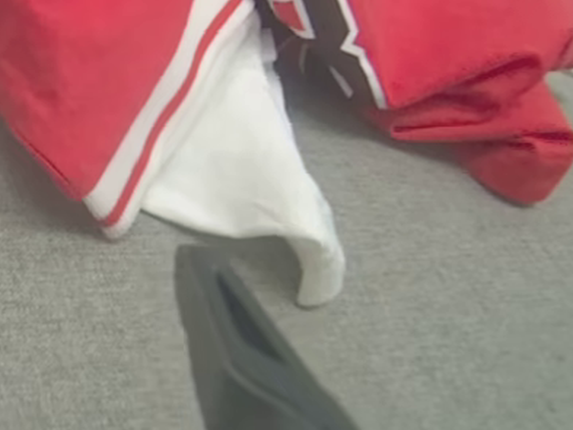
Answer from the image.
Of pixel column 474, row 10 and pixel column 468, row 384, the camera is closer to pixel column 468, row 384.
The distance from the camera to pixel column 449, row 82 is 259 millimetres.
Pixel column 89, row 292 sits 162 millimetres from the camera.
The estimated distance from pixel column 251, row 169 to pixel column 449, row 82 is 92 millimetres.
